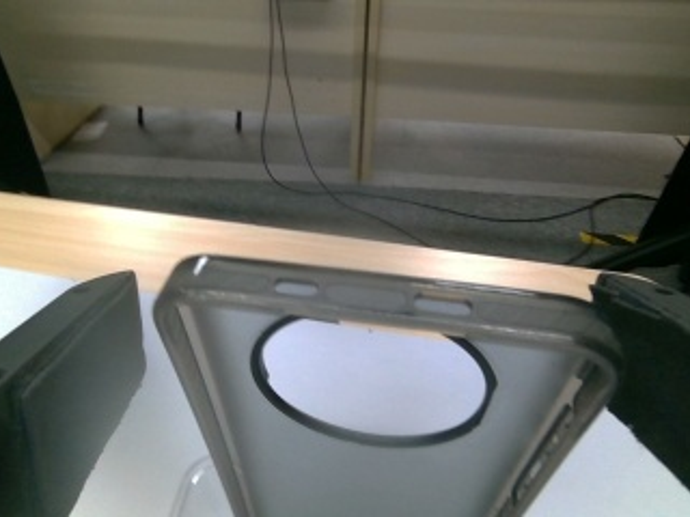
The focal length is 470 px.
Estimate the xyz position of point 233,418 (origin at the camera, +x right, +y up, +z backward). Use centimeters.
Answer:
(-2.8, -4.0, -11.6)

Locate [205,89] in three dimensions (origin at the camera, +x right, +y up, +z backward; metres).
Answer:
(-0.416, 0.505, -1.372)

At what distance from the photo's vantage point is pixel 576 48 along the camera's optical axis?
1205 mm

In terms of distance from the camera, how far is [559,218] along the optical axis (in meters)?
1.479

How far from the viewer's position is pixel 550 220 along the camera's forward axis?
1.473 m

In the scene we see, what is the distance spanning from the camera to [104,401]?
3.05 inches

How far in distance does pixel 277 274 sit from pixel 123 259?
1.032 feet

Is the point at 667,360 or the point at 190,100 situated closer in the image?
the point at 667,360

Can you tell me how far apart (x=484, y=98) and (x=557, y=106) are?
19.9cm

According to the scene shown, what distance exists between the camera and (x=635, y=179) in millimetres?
1621

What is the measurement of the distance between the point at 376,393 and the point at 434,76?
1.214 metres

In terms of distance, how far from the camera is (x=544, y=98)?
1.304 metres

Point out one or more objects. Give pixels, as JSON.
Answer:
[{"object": "translucent grey phone case", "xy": [380, 429]}]

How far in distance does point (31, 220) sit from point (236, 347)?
0.385 m

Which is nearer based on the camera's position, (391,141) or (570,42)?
(570,42)

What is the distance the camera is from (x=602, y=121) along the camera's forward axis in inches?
52.38

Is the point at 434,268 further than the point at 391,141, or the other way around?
the point at 391,141

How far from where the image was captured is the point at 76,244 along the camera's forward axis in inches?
14.30
